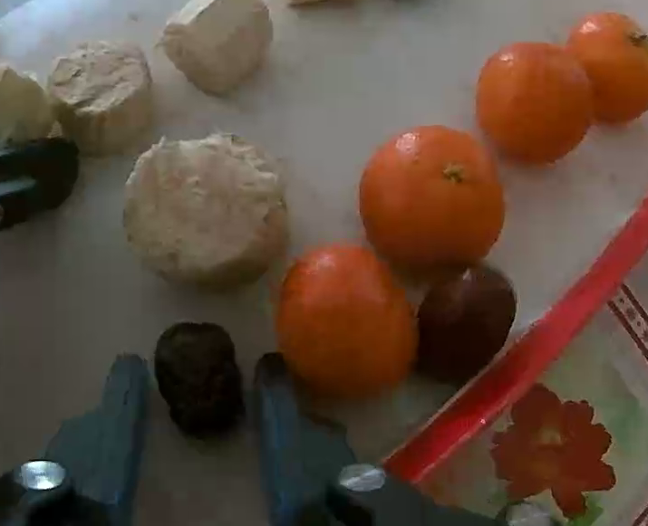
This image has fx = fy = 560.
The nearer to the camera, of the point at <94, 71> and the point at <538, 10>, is the point at <94, 71>.
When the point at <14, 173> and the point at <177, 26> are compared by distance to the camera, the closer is the point at <14, 173>.
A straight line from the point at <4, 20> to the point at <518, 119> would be 6.8 in long.
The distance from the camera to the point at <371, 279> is 4.4 in.
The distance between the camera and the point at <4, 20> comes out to 6.3 in.
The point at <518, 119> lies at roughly 5.5 in from the camera.
